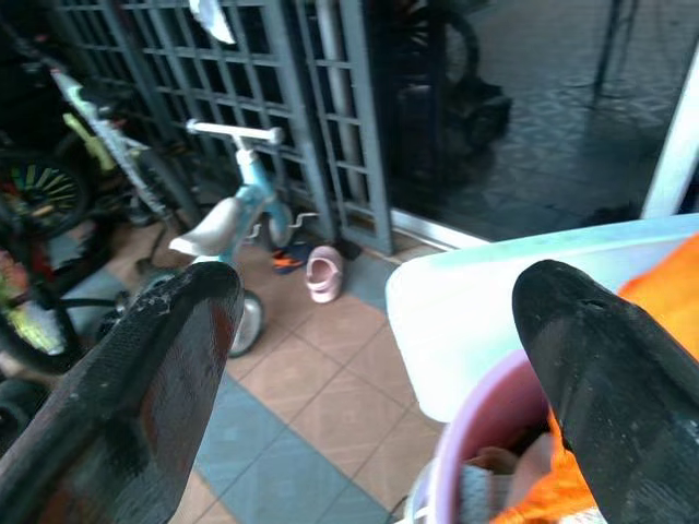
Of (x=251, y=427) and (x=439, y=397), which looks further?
(x=251, y=427)

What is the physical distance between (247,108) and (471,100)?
62.9 cm

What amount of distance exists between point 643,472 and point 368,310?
1104 millimetres

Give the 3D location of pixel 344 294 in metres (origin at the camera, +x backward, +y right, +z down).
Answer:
(-1.218, -0.021, 0.095)

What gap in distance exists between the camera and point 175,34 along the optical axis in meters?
1.285

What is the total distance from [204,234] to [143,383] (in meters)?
1.085

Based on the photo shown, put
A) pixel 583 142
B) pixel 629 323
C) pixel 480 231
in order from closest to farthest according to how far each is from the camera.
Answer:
1. pixel 629 323
2. pixel 583 142
3. pixel 480 231

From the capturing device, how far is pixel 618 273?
1.073 ft

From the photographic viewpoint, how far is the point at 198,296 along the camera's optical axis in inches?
3.08

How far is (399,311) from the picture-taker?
35.6 cm

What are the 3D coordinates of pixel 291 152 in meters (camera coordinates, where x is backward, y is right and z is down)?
(-1.271, -0.174, -0.305)

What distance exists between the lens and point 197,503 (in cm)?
90.2

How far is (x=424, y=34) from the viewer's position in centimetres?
97.8

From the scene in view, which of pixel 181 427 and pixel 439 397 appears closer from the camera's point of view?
pixel 181 427

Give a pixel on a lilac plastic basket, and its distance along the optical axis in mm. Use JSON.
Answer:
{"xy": [480, 426], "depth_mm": 300}

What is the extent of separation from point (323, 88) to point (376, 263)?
48.9 centimetres

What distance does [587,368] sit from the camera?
0.244 ft

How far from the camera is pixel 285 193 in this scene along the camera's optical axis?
1360 mm
